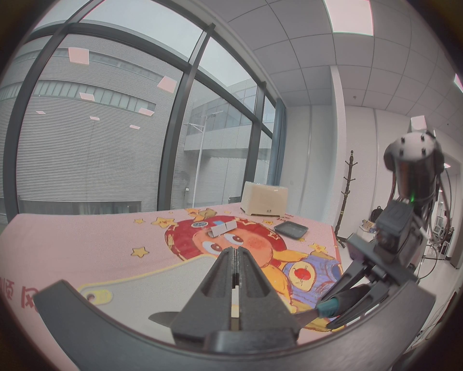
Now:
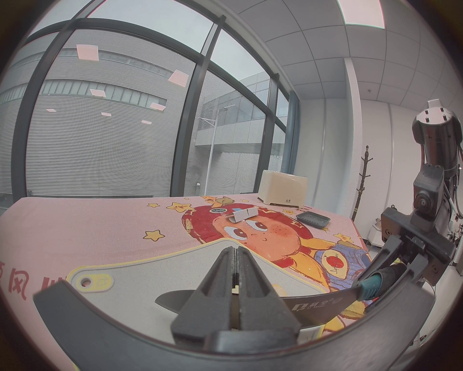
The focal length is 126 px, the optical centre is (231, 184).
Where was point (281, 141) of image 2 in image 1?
[268, 146]
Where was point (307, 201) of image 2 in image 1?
[293, 205]
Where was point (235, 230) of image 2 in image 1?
[212, 245]
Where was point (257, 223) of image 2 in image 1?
[234, 237]
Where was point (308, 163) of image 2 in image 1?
[294, 168]
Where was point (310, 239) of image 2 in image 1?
[283, 251]
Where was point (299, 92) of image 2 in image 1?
[285, 99]
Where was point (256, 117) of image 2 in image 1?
[245, 123]
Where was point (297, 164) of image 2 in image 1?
[283, 169]
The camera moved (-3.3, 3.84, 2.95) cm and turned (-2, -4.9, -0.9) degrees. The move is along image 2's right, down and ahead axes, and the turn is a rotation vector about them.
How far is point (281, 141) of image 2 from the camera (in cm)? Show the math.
Same point in image 1: (268, 146)
Lens distortion: small
Without the rotation = (268, 146) rotated by (2, 4.9, 0.9) degrees = (281, 141)
Parallax in x = 281 - 281 = 0 px, too small to triangulate
Depth by eye ≈ 263.3 cm
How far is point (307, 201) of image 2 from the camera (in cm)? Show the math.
Same point in image 1: (293, 205)
Lens distortion: too large to triangulate
Depth by eye ≈ 247.3 cm
